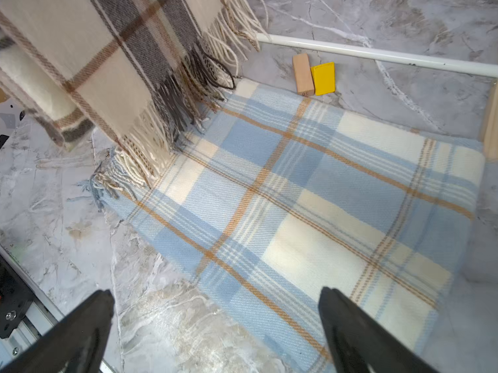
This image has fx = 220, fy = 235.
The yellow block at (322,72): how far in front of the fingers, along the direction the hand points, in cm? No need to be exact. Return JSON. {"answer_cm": 31}
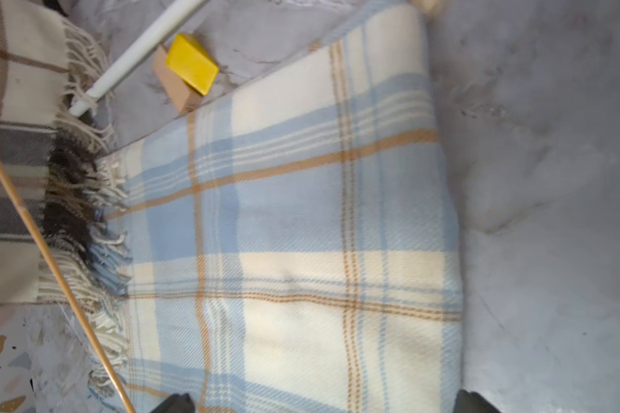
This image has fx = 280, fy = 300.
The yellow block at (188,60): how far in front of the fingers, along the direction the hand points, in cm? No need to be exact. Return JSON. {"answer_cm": 24}
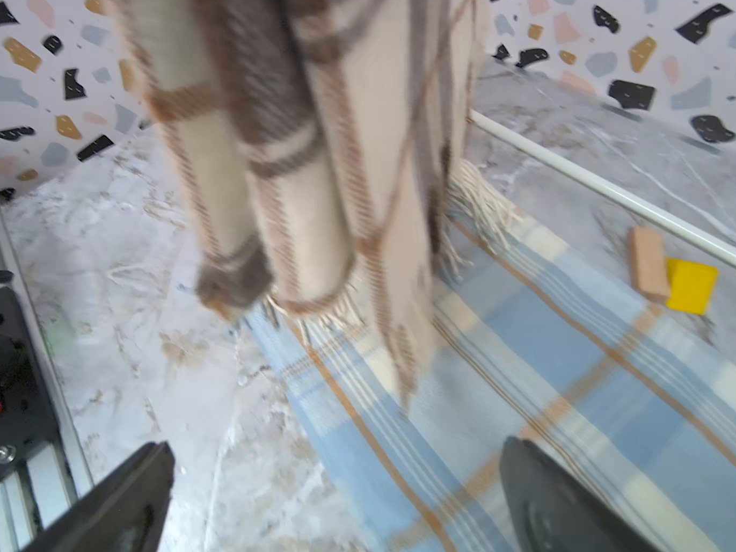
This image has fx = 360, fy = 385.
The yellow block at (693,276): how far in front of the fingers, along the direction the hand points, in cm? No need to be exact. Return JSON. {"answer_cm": 22}
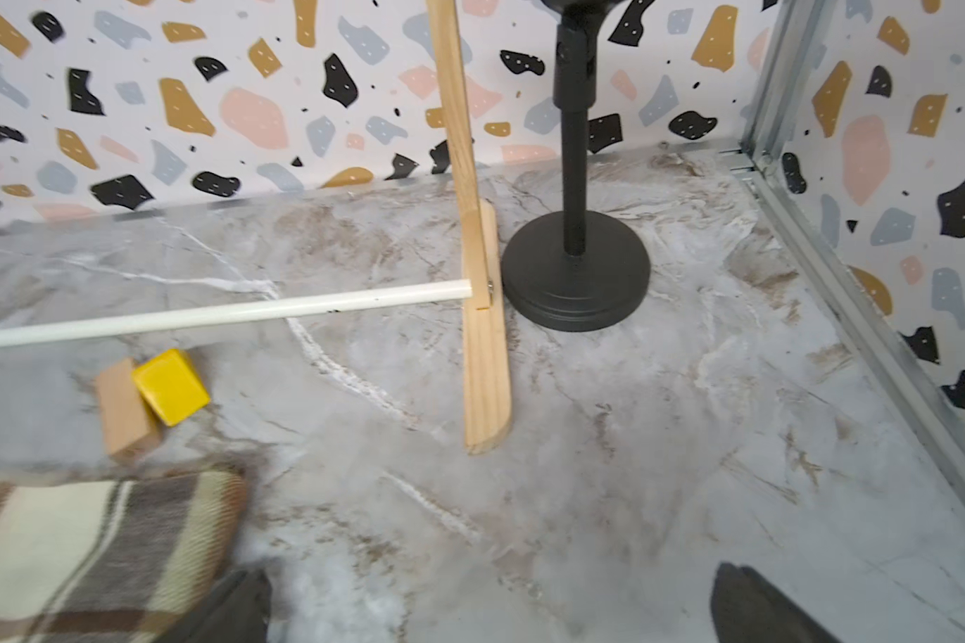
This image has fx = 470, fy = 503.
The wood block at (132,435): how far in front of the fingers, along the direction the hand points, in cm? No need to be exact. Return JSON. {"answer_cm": 17}
